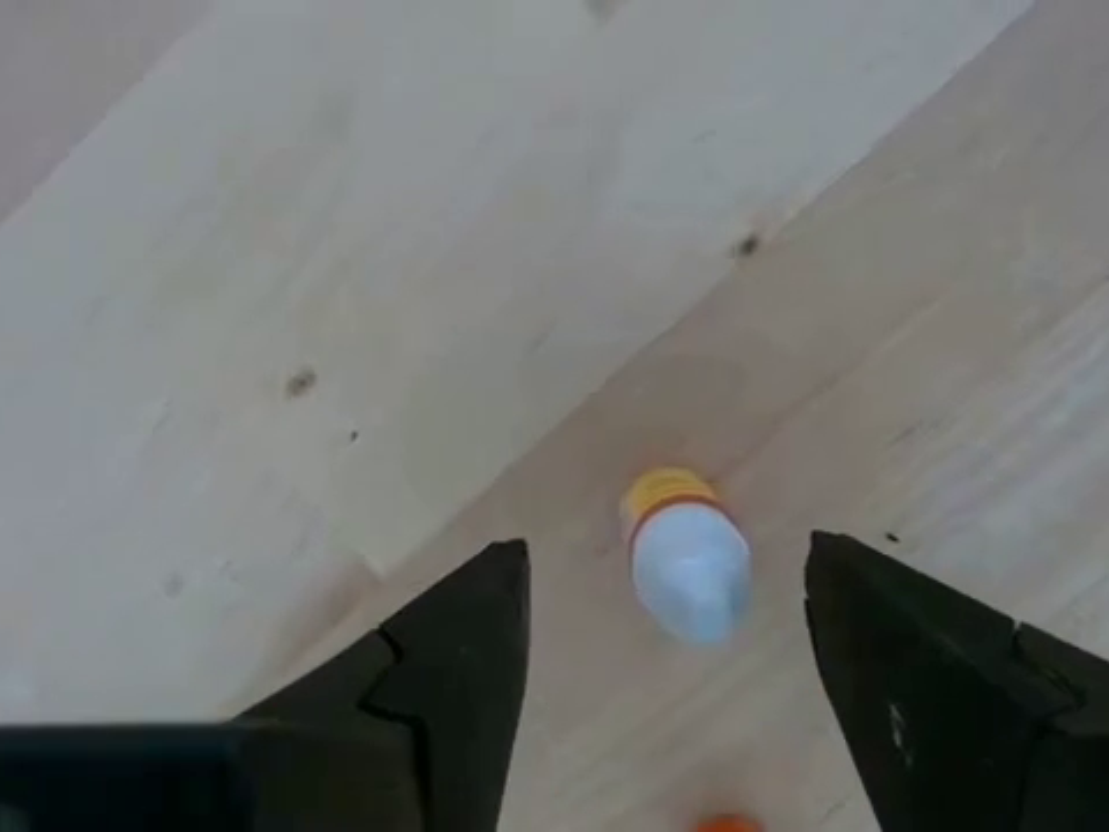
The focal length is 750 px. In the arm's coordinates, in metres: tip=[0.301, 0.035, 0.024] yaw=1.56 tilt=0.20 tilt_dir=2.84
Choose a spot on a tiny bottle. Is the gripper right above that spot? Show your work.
Tiny bottle: at (687, 544)
Spot straight below the gripper: (661, 553)
Error right in the image ≈ 0.003 m
Error up in the image ≈ 0.003 m
Image right, in the arm's axes = (cos(yaw), sin(yaw)) = (cos(1.56), sin(1.56)) = (0.011, 1.000)
Image up, in the arm's axes = (-sin(yaw), cos(yaw)) = (-1.000, 0.011)
Move = error right · image right + error up · image up = 0.003 · (0.011, 1.000) + 0.003 · (-1.000, 0.011) = (-0.003, 0.003) m
Goal = tip + move = (0.301, 0.035) + (-0.003, 0.003) = (0.298, 0.038) m
Distance to move = √((-0.003)² + 0.003²) = 0.004 m
Lined up (within 0.02 m)? 0.004 < 0.02, so yes
